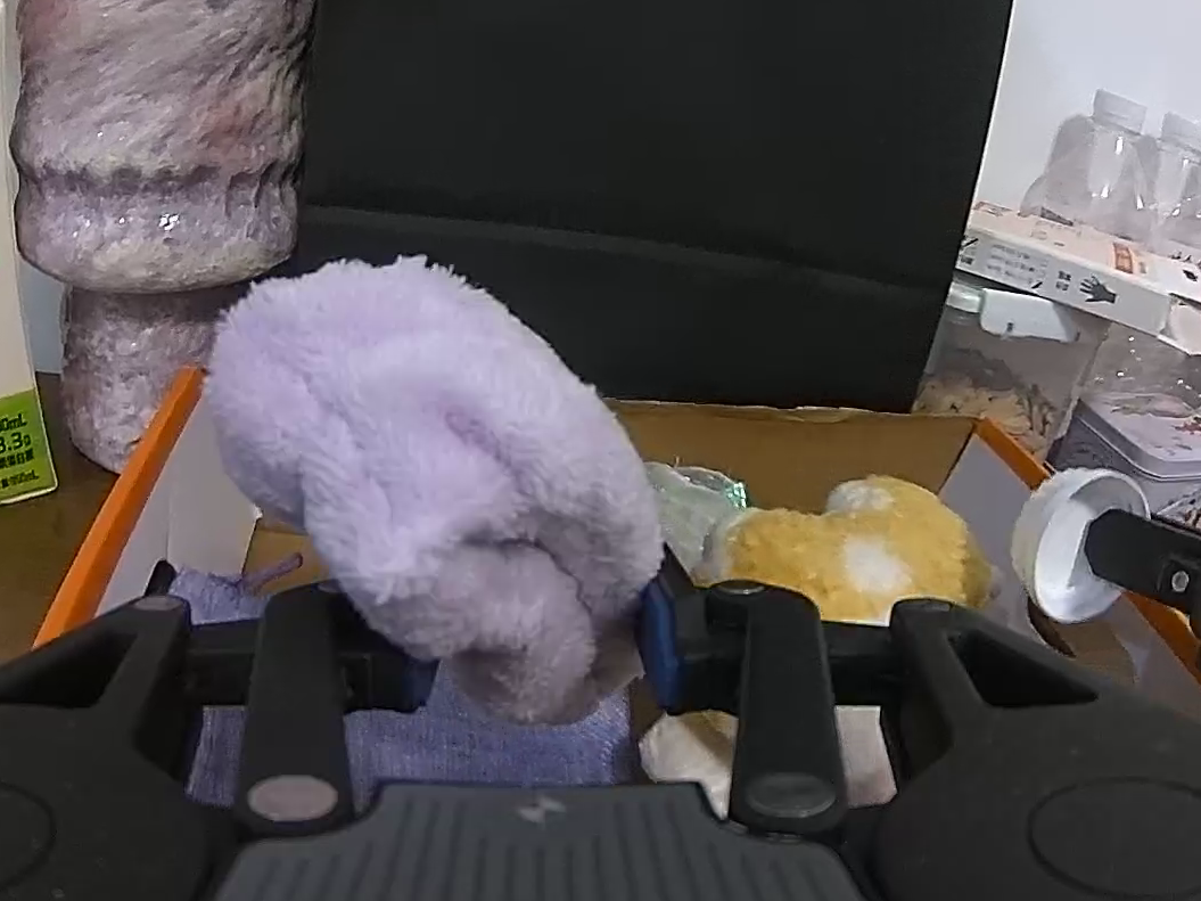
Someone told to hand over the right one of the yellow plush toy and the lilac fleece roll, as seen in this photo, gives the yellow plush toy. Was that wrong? no
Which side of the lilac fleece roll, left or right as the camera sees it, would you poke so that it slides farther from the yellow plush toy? right
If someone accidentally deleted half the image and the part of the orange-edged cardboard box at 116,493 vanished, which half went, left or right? left
